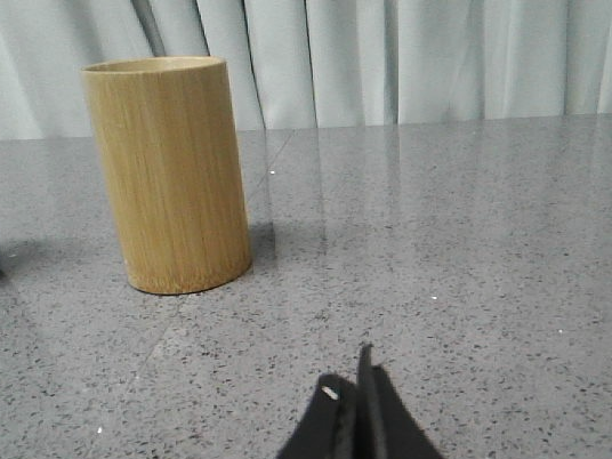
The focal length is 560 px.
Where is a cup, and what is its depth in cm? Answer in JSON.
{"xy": [160, 111], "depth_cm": 29.9}
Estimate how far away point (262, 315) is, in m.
0.316
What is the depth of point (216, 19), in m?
0.704
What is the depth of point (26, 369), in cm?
28.3
